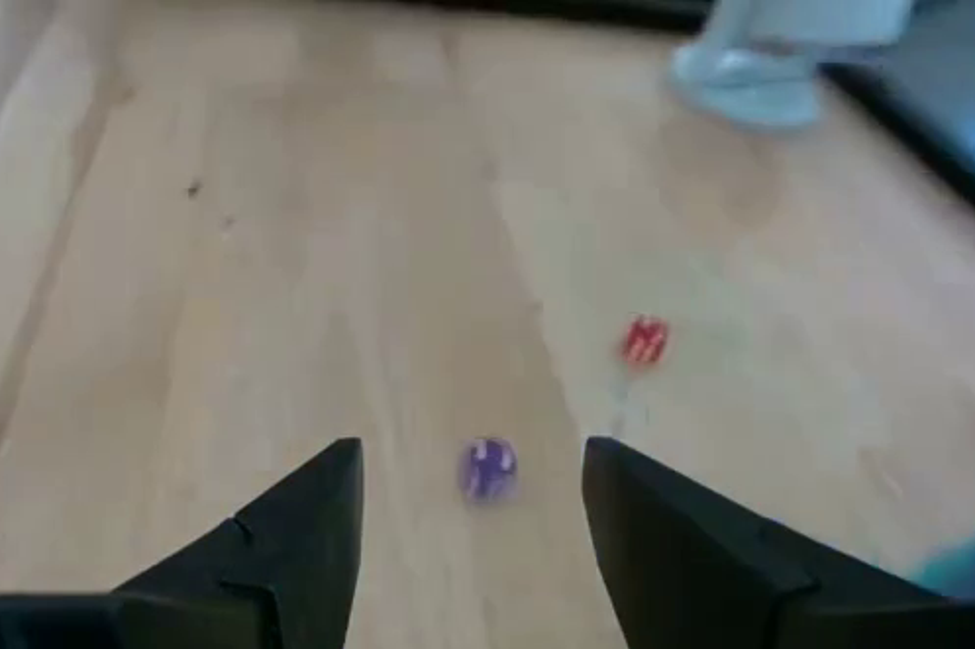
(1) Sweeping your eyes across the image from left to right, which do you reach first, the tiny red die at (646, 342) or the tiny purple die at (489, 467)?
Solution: the tiny purple die
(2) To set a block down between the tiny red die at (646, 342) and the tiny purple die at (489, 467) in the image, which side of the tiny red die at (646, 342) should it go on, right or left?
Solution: left
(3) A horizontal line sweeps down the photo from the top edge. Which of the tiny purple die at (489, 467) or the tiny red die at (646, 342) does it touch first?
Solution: the tiny red die
